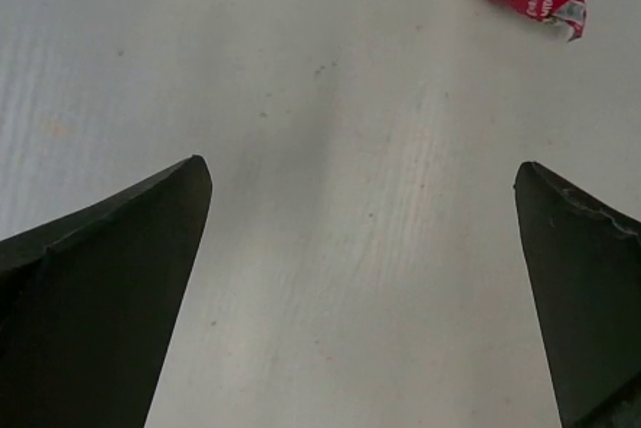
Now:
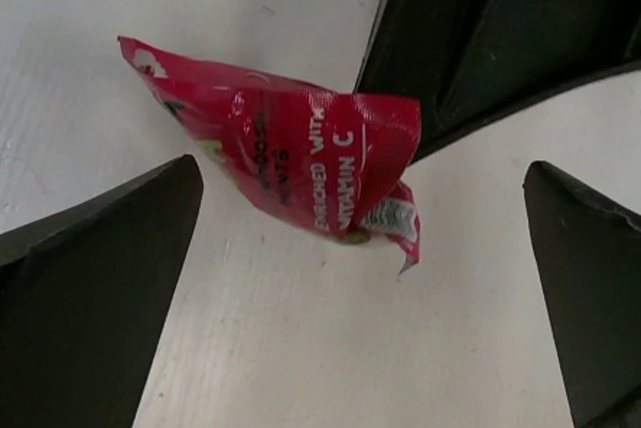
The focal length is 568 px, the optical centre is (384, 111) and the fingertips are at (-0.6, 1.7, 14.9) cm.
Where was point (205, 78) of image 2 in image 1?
out of view
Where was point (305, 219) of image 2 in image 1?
[522, 8]
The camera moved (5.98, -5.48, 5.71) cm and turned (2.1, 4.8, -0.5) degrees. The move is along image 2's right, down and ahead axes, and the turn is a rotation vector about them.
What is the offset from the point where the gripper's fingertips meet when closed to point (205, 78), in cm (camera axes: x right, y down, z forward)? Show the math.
Same point in image 1: out of view, so can't triangulate
Depth ≈ 14.6 cm
Right of the camera = (x - centre x) × depth / focal length = (205 - 384) × 14.6 / 568 = -4.6 cm
Down from the camera = (y - centre y) × depth / focal length = (78 - 111) × 14.6 / 568 = -0.8 cm
From the fingertips = (right, down, depth) - fingertips = (-4.6, -0.8, 14.6) - (-0.6, 1.7, 14.9) = (-4.0, -2.5, -0.3) cm
Would the fingertips close on that exact spot? no
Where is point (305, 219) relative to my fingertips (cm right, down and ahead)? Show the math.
Same point in image 1: (522, 8)
Lens distortion: small
Without the rotation = (522, 8) rotated by (-2.1, -4.8, 0.5) degrees = (473, 32)
Disparity in y = 32 - 219 = -187 px
Pixels from centre = 32 - 111 = -79 px
Depth = (focal length × move down - pixels from centre × move ahead) / disparity = (568 × (-5.48) - (-79) × 5.71) / (-187) = (-3112.64 - (-451.09)) / (-187) = -2661.55 / (-187) = 14.2 cm
Right of the camera = (x - centre x) × depth / focal length = (305 - 384) × 14.2 / 568 = -2.0 cm
Down from the camera = (y - centre y) × depth / focal length = (219 - 111) × 14.2 / 568 = 2.7 cm
From the fingertips = (right, down, depth) - fingertips = (-2.0, 2.7, 14.2) - (-0.6, 1.7, 14.9) = (-1.4, 1.0, -0.7) cm
Would the fingertips close on that exact spot? yes
